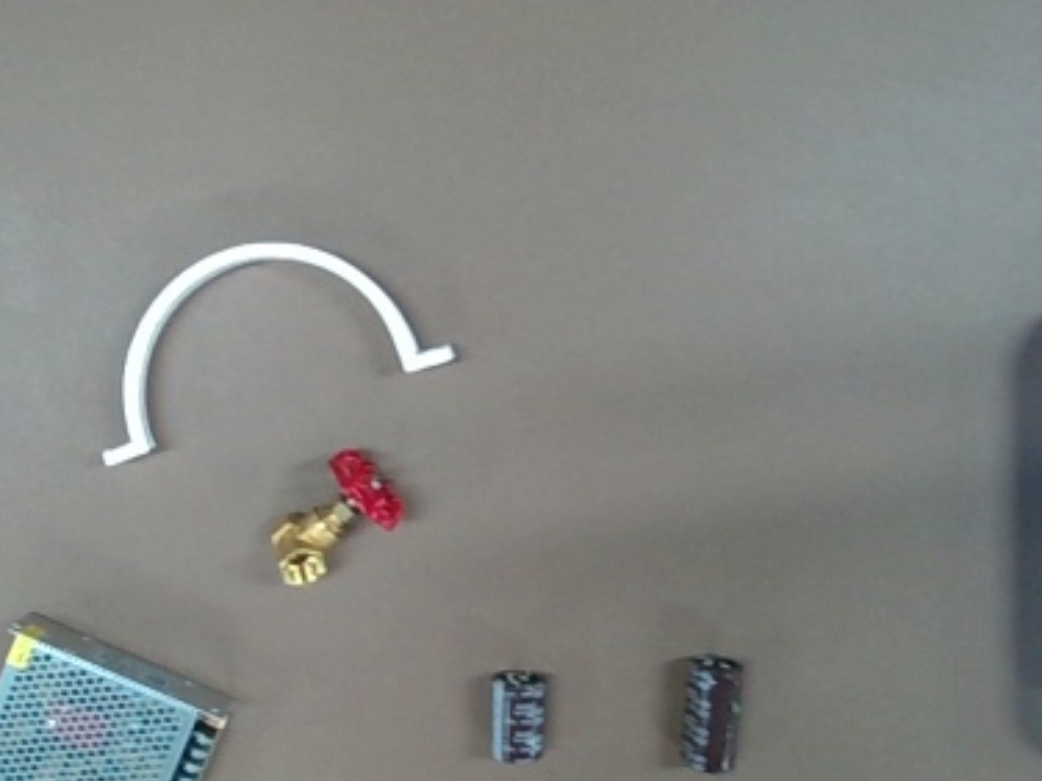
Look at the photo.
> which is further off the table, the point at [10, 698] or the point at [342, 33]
The point at [10, 698]
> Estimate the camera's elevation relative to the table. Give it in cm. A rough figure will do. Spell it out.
Sixty-one centimetres
